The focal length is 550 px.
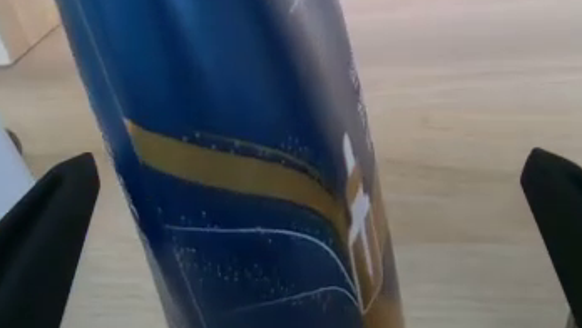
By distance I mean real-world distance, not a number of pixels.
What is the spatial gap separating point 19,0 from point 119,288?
33.8 cm

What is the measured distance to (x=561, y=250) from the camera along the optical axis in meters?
0.109

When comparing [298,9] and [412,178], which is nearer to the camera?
[298,9]

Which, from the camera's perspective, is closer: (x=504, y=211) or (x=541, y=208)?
(x=541, y=208)

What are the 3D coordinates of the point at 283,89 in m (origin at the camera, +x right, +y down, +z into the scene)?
(-0.001, -0.013, 0.096)

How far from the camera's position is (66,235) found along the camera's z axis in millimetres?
101

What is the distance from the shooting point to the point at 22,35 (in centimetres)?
45.1

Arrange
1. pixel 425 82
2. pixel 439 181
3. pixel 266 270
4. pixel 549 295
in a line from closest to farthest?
pixel 266 270
pixel 549 295
pixel 439 181
pixel 425 82

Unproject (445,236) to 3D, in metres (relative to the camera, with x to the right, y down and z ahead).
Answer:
(0.060, 0.028, 0.212)

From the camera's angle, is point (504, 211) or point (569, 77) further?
point (569, 77)

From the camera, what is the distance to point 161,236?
0.104m

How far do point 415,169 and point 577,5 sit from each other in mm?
222

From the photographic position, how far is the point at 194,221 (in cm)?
10.0

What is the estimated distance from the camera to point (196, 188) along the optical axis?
0.318 ft

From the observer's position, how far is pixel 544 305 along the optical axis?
18.1cm

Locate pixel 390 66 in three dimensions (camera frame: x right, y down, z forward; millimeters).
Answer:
(61, -59, 339)

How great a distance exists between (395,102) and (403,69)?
41mm

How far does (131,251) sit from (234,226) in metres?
0.145

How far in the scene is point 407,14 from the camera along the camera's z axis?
405 millimetres

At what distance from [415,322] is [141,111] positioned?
0.131 meters

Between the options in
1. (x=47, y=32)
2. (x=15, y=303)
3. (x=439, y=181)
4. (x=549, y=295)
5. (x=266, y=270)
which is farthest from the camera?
(x=47, y=32)

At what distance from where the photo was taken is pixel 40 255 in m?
0.091

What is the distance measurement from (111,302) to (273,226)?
13.2cm
